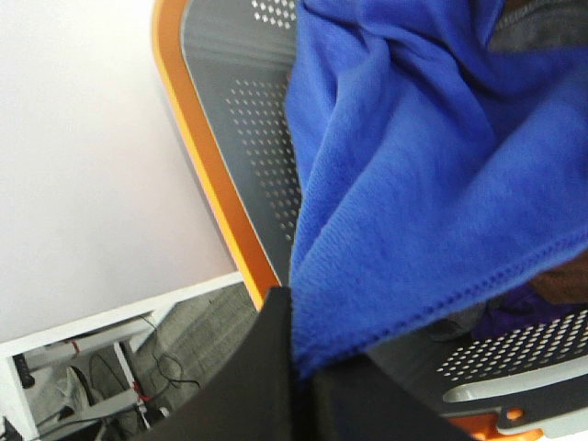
If you measured straight from the grey perforated basket at column 247, row 120 to pixel column 48, row 399 with a ruler, what would you get? Roughly is fine.
=> 289 centimeters
What distance separates pixel column 55, row 73 from the camera? Roughly is fine.
=> 38 centimeters
I wonder if the grey perforated basket at column 247, row 120 is further away from the camera than pixel column 189, row 341.
=> no
How far apart are pixel column 189, row 341 and pixel column 162, row 230 in real space, point to point? Roughly is fine.
=> 185 centimeters
